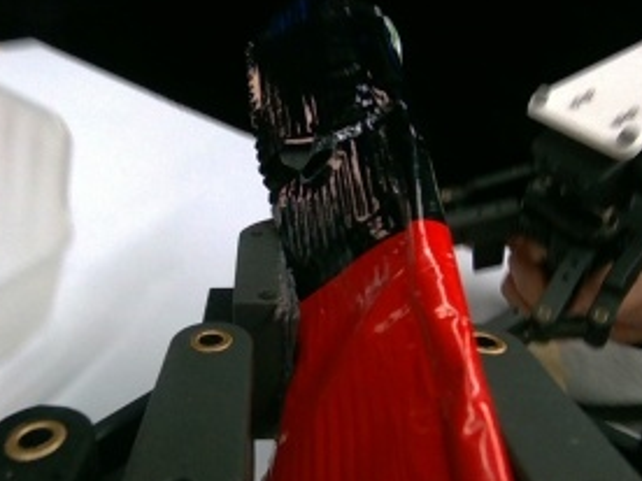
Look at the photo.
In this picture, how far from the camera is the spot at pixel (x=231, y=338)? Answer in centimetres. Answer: 7.4 centimetres
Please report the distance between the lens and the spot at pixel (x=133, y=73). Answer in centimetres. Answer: 132.8 centimetres
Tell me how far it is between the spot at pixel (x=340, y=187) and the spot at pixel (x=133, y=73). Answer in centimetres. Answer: 141.1 centimetres
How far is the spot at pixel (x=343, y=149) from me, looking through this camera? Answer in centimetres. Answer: 9.6 centimetres
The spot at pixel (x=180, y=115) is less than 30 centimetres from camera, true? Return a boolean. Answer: false
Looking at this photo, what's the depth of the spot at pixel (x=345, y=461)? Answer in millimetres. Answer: 65 millimetres
